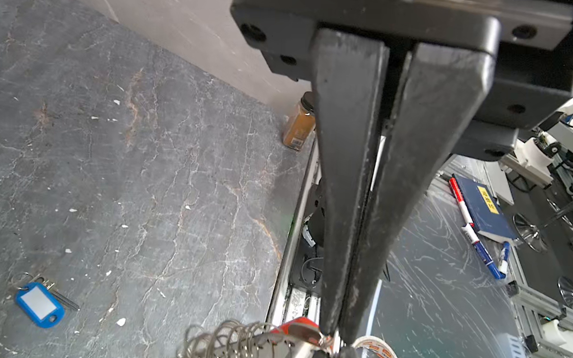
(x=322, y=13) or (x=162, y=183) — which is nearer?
(x=322, y=13)

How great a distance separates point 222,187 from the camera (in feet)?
1.718

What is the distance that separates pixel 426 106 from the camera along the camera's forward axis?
0.072 metres

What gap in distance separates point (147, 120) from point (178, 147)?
0.064 meters

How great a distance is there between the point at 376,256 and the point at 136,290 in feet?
1.235

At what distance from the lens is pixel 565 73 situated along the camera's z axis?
0.080 meters

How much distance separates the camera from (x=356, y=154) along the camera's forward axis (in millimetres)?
81

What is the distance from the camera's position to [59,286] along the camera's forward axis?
14.51 inches

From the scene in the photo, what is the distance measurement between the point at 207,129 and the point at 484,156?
0.519 meters

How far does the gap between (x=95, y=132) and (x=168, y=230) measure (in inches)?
6.94

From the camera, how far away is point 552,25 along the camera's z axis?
0.234ft

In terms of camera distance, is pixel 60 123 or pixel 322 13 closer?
pixel 322 13

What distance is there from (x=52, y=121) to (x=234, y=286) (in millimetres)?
322

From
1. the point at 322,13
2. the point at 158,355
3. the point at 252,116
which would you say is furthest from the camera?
the point at 252,116

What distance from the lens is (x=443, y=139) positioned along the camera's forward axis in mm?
72

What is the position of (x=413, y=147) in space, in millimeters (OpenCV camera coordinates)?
(32, -7, 75)

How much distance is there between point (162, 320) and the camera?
0.381 m

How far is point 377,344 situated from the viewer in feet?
1.405

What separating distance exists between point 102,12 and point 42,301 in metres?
0.593

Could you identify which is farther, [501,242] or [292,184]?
[501,242]

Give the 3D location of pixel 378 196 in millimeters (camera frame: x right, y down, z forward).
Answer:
(24, 4, 79)

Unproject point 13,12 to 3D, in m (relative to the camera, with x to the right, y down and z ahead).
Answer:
(-0.423, -0.244, 0.582)

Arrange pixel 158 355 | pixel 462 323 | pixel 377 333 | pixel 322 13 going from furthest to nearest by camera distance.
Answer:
1. pixel 462 323
2. pixel 377 333
3. pixel 158 355
4. pixel 322 13
